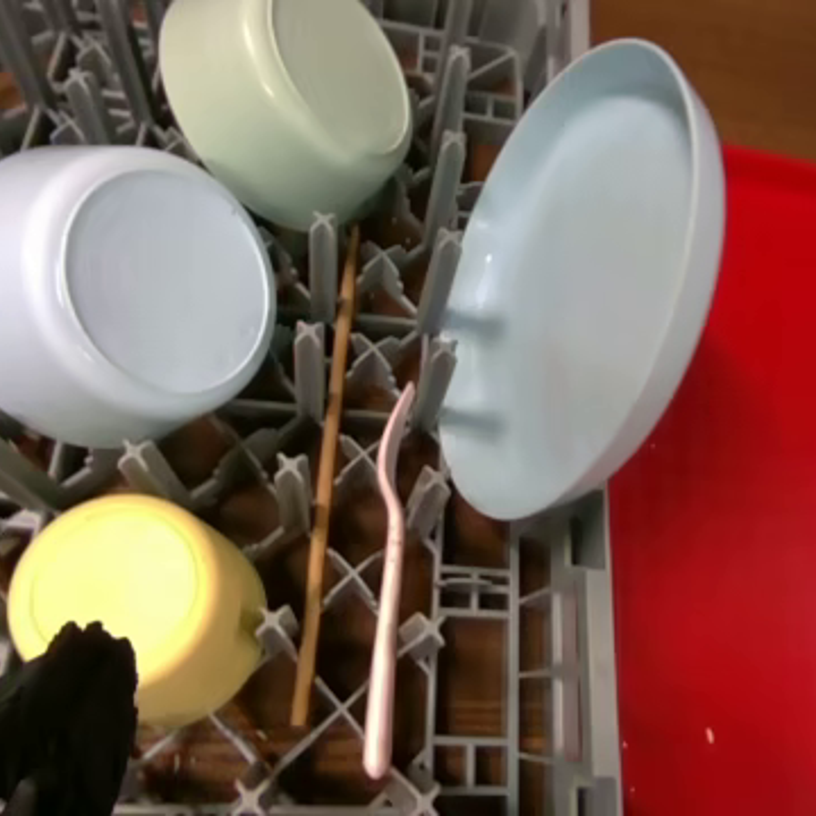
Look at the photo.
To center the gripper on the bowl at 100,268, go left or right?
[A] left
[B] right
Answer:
A
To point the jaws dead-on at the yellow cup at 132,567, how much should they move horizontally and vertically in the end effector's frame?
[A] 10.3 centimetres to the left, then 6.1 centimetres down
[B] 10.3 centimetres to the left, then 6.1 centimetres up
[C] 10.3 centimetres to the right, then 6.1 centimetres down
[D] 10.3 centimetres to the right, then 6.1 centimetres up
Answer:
A
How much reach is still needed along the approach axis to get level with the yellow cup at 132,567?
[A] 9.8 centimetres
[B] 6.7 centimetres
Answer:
A
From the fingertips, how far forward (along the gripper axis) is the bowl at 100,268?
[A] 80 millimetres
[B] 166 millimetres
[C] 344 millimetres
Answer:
B
